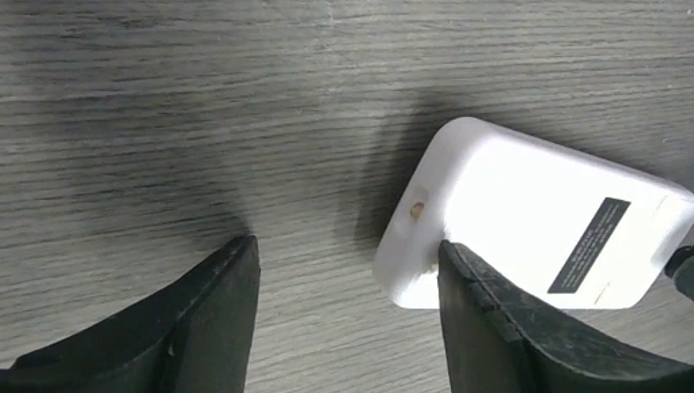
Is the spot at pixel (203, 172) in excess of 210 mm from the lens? No.
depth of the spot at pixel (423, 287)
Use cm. 16.1 cm.
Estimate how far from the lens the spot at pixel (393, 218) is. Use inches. 6.3 in.
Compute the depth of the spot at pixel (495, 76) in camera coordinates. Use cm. 16.0 cm.
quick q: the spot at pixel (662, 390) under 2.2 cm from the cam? No.
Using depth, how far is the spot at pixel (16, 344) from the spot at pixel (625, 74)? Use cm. 18.6 cm.
